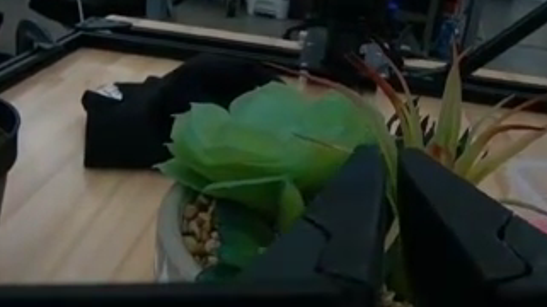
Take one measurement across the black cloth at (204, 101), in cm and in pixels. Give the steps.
Physical span: about 18.1 cm
Endpoints: (86, 140), (279, 77)
Apparent span = sqrt((279 - 86)^2 + (140 - 77)^2) = 203 px
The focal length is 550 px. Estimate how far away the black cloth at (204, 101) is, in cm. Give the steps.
Depth = focal length * physical span / apparent span = 550 * 18.1 / 203 = 49.0 cm
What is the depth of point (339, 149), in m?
0.207
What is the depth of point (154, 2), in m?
2.644
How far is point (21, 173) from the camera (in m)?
0.446
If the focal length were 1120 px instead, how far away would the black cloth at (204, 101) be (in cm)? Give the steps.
Depth = focal length * physical span / apparent span = 1120 * 18.1 / 203 = 99.9 cm
